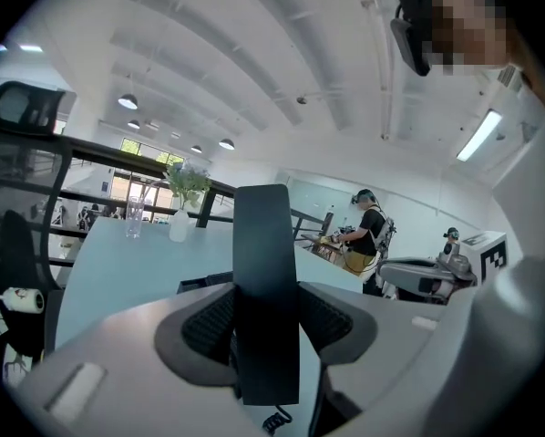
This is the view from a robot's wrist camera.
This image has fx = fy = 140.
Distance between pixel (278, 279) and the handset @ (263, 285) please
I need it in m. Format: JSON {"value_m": 0.01}
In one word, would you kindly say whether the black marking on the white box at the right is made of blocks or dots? Blocks
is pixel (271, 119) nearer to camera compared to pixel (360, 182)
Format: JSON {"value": false}
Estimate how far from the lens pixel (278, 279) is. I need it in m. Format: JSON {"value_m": 0.09}
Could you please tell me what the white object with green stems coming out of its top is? It is a vase holding a plant.
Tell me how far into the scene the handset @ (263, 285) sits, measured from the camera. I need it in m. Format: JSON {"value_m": 0.09}
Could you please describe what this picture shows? A gripper holds a long black object above a pale table in a bright white room, with a vase of plants on the table and a person wearing a backpack in the background.
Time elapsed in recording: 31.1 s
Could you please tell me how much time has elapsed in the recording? 31.1 seconds
